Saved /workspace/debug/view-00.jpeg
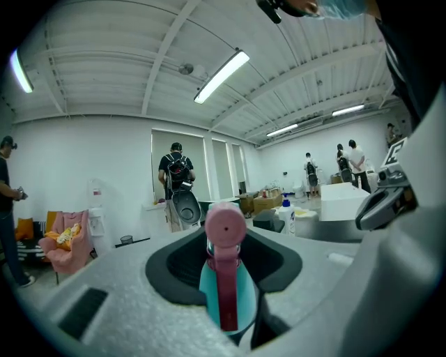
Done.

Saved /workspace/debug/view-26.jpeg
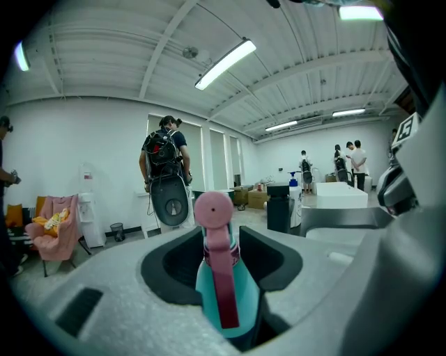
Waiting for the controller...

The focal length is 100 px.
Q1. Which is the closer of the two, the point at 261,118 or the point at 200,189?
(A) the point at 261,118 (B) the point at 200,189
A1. (B)

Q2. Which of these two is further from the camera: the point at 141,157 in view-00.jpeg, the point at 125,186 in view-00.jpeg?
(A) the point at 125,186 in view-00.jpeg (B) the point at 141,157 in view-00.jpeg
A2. (B)

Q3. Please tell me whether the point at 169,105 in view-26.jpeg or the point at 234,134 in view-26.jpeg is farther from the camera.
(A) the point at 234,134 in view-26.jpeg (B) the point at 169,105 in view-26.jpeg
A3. (A)

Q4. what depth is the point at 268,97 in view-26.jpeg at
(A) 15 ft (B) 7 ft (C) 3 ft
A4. (B)

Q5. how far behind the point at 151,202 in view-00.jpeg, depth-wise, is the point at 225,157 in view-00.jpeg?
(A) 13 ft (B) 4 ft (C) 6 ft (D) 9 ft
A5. (C)

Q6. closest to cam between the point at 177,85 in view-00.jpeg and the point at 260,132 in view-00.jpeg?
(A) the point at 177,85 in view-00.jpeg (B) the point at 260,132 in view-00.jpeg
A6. (A)

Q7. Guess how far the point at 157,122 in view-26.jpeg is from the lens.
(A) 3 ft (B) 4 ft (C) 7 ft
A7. (C)

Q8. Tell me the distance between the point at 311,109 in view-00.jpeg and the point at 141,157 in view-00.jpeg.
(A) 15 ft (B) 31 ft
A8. (A)

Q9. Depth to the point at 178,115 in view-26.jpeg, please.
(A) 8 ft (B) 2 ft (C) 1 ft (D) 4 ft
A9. (A)

